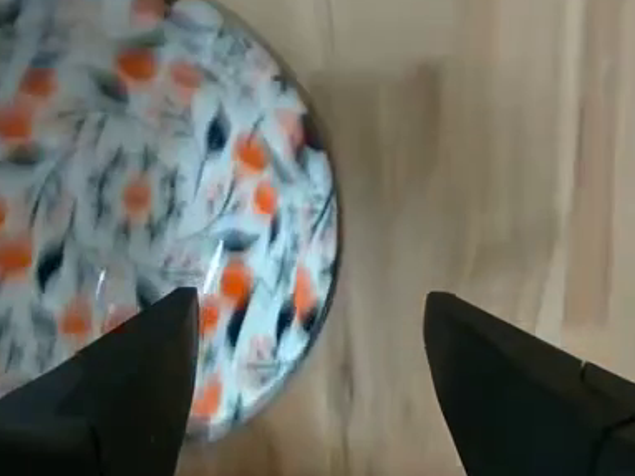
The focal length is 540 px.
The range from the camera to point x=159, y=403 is 77 mm.
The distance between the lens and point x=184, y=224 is 179 mm.
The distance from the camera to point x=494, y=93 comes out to 193 mm.
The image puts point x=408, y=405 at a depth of 217 mm.
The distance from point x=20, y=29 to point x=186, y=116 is 60 mm.
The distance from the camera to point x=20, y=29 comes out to 164 mm.
